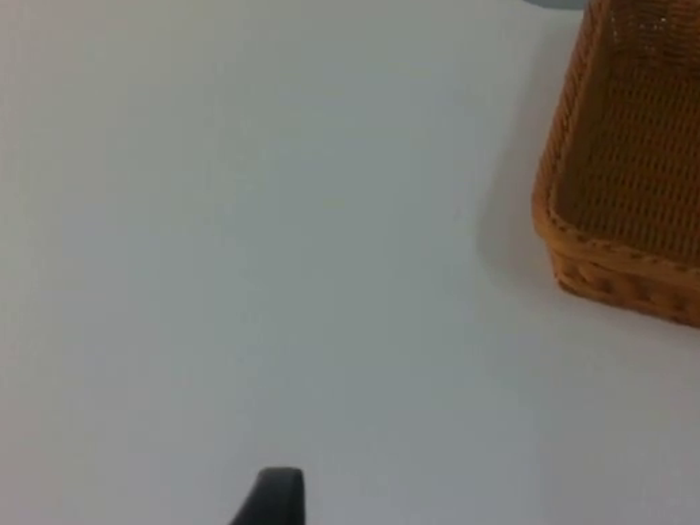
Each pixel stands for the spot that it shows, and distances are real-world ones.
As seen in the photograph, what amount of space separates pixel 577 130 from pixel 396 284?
155 millimetres

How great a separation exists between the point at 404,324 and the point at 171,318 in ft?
0.470

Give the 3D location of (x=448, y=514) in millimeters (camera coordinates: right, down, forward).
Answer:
(52, 133, 437)

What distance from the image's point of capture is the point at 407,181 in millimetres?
592

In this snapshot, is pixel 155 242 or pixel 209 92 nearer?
pixel 155 242

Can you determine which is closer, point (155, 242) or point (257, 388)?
point (257, 388)

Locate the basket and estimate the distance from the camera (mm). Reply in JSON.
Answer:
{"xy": [649, 273], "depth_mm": 469}

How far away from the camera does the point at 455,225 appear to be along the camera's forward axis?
1.864 ft

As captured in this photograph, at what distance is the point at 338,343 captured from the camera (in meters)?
0.501

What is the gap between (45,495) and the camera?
0.428 meters

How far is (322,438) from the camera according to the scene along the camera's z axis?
1.509ft

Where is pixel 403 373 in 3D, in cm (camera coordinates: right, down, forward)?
(3.2, 6.6, 49.0)

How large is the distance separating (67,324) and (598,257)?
313 mm

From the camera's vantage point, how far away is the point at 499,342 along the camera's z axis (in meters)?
0.510

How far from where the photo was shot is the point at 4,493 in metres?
0.428

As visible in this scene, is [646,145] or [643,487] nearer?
[643,487]

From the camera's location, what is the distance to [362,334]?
0.507m

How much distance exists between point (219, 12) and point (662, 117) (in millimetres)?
362
